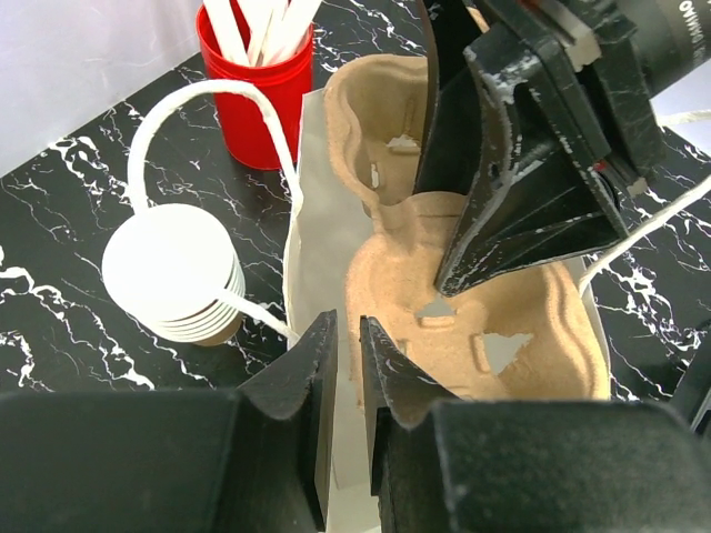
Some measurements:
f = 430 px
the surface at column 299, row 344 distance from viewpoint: 11 cm
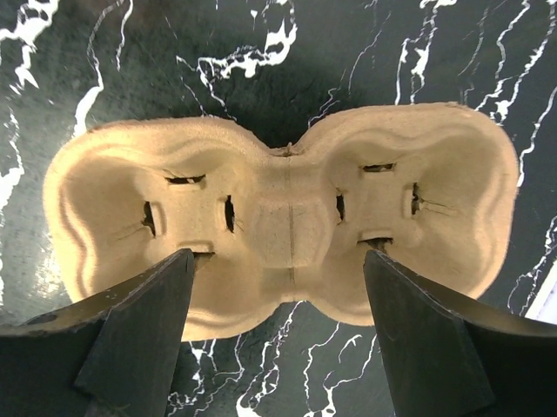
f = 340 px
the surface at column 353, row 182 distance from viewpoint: 19 cm
